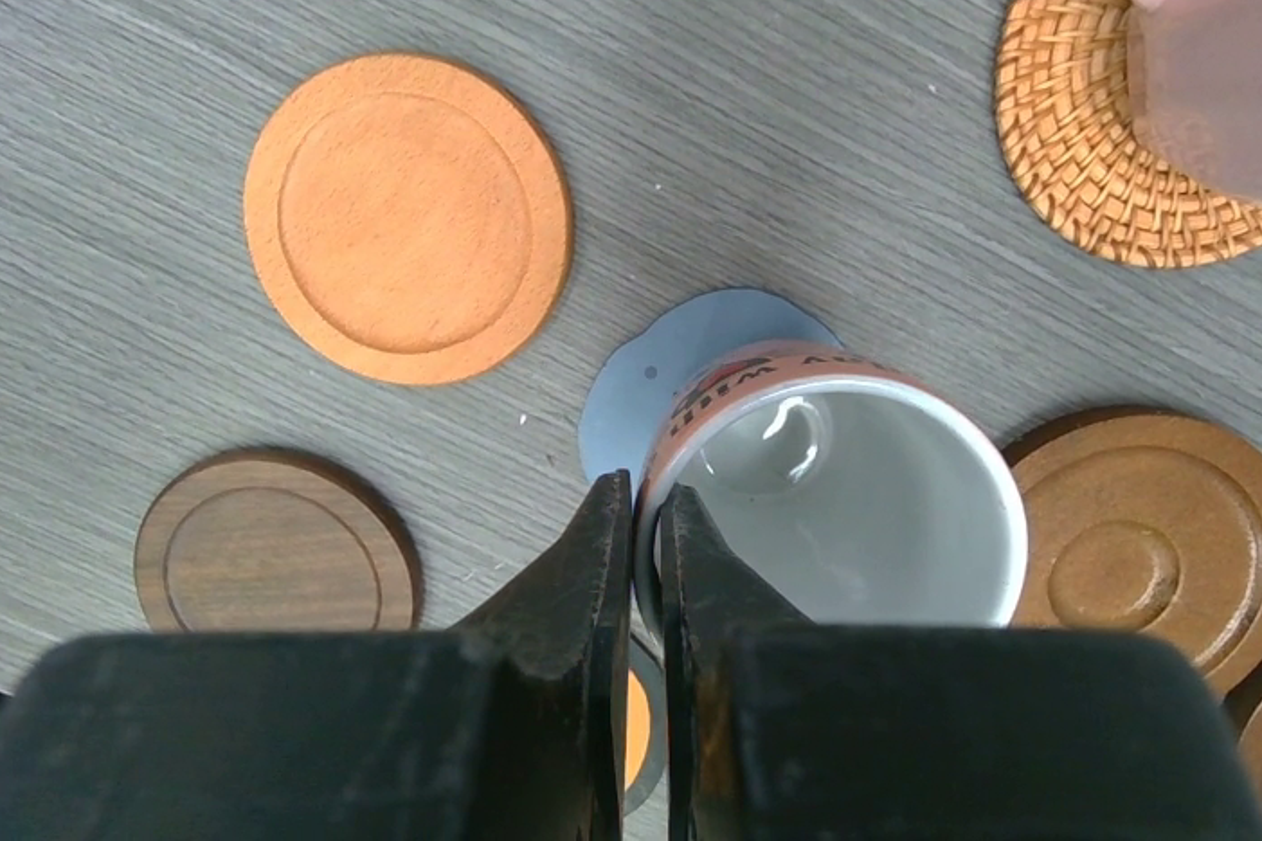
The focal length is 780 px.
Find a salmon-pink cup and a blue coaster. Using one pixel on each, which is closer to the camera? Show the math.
Salmon-pink cup: at (848, 499), depth ≈ 18.4 cm
Blue coaster: at (632, 398), depth ≈ 23.1 cm
Compare the depths: 18.4 < 23.1
Answer: salmon-pink cup
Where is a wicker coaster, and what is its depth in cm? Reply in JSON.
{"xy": [1091, 139], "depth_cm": 20.7}
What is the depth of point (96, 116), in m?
0.21
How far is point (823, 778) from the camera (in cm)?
3.1
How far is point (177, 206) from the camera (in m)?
0.22
